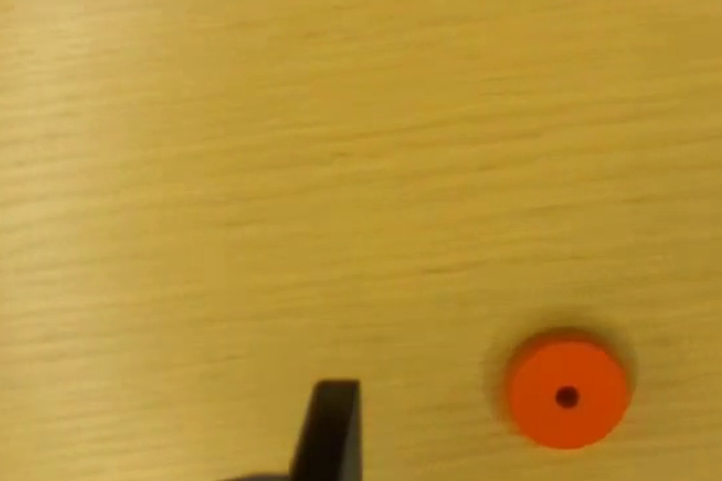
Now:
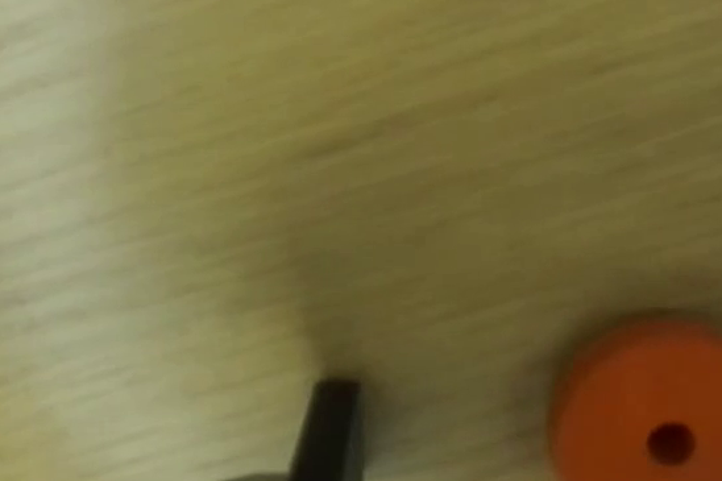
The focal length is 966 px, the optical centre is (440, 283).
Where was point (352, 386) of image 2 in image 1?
on the gripper
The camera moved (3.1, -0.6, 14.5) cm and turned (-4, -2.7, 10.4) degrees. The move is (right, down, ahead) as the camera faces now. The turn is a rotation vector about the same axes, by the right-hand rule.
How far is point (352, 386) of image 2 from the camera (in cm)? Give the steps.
In image 1: it moves with the camera, so can't triangulate
Estimated depth ≈ 14.9 cm
